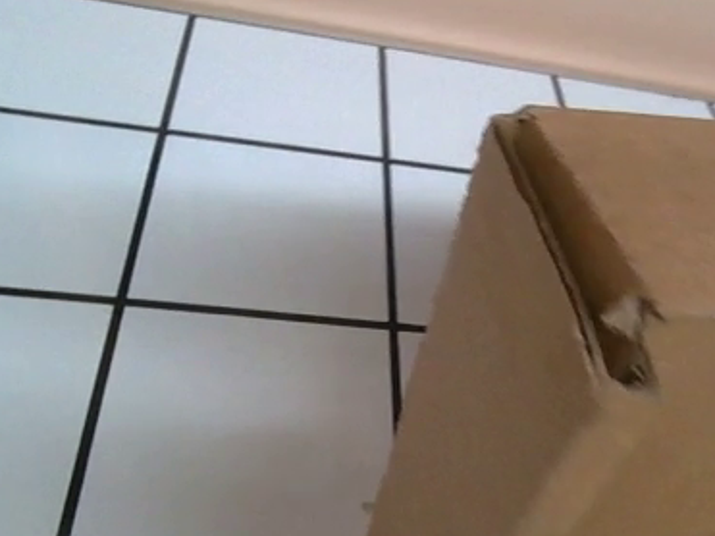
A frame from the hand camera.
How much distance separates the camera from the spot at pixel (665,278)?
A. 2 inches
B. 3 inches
B
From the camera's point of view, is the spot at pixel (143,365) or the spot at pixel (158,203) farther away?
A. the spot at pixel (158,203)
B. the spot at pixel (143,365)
A
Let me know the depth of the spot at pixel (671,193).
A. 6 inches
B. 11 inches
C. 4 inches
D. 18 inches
C
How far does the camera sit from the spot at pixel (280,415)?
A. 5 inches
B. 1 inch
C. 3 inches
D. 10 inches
D
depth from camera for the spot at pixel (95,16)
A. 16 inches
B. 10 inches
A
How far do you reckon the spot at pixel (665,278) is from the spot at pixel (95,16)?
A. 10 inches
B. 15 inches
B
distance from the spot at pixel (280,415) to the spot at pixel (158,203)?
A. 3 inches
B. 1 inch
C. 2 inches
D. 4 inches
D
